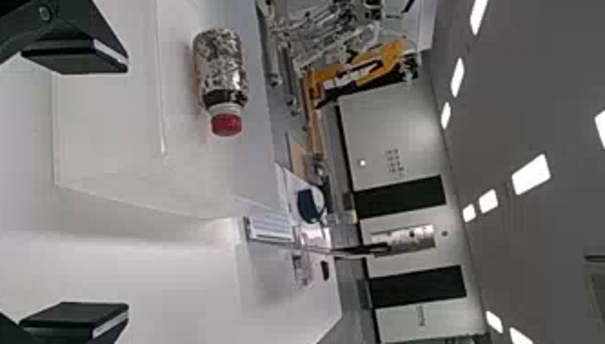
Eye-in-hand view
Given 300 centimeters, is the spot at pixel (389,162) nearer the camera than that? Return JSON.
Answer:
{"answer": false}
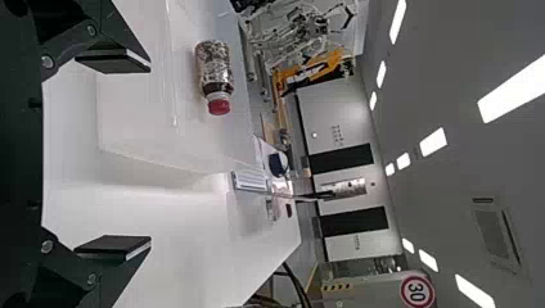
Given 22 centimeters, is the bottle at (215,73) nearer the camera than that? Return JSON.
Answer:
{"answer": false}
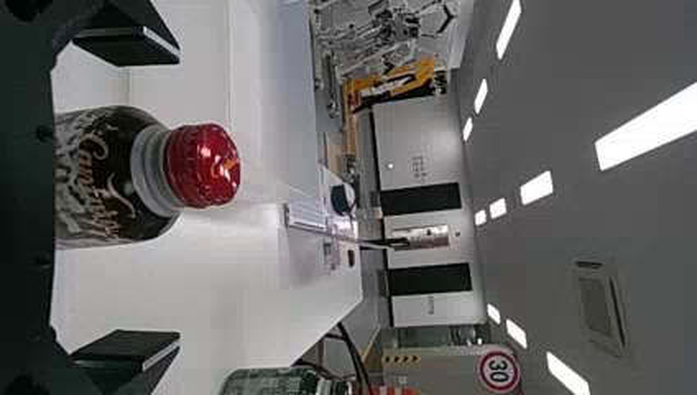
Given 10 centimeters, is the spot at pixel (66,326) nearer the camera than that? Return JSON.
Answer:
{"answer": false}
